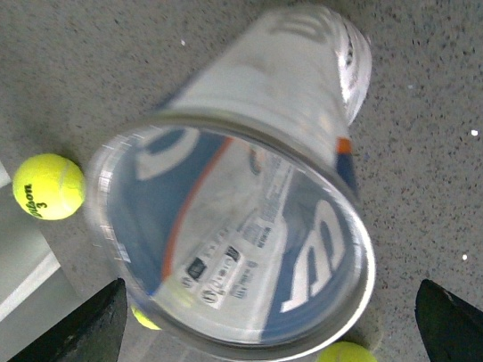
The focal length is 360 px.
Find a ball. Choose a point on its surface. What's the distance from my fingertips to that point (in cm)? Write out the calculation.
Where the fingertips would meet: pixel (266, 294), depth ≈ 10.2 cm
Ball: pixel (48, 183), depth ≈ 34.9 cm
Ahead = object depth - fingertip depth = 34.9 - 10.2 = 24.7 cm
Right of the fingertips ≈ -19.2 cm
Down from the fingertips ≈ -5.7 cm
Distance = √(ahead² + right² + down²) = √(24.7² + (-19.2)² + (-5.7)²) = 31.8 cm
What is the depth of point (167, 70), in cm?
29.6
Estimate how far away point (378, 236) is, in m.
0.304
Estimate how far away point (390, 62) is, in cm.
23.1
